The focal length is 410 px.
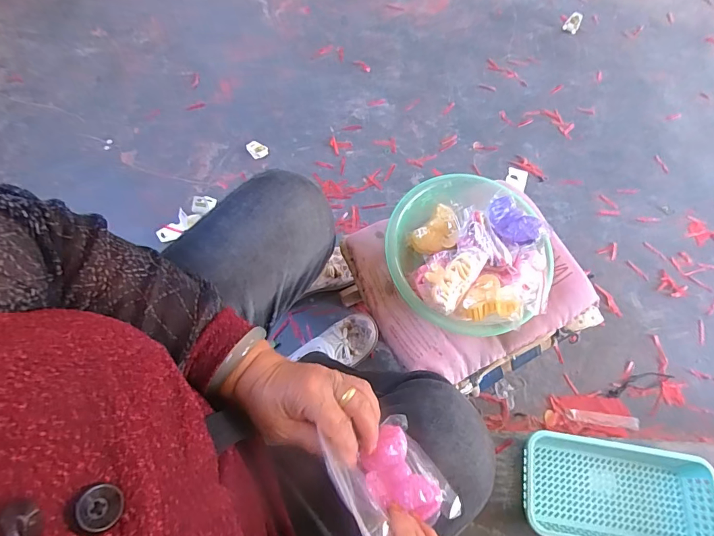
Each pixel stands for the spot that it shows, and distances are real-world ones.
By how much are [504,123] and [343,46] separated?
0.518m

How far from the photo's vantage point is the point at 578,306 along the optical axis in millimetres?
594

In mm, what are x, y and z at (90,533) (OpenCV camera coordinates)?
(-130, 130, 205)

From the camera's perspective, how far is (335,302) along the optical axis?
868 millimetres

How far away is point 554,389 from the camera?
2.671ft

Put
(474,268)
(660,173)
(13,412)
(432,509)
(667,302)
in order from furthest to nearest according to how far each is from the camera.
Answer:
(660,173) > (667,302) > (474,268) > (432,509) > (13,412)

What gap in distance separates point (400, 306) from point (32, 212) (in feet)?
1.386

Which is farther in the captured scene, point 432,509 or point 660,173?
point 660,173

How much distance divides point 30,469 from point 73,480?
0.020 metres

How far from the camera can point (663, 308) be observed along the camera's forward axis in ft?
2.930

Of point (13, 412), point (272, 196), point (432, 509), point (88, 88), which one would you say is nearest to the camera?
point (13, 412)

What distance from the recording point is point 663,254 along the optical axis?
944 millimetres

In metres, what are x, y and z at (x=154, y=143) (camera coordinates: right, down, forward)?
(-0.524, -0.324, 1.078)

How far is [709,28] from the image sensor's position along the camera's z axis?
1.274 metres

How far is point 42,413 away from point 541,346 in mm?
578

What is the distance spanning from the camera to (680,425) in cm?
79.5

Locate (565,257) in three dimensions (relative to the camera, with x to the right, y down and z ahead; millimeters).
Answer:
(337, -17, 637)

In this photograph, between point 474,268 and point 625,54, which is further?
point 625,54

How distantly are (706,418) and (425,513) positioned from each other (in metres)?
0.824

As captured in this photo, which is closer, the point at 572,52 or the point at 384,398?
the point at 384,398

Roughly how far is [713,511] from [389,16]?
4.519 ft

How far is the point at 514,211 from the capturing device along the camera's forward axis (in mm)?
567

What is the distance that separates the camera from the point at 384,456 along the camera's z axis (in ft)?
1.162
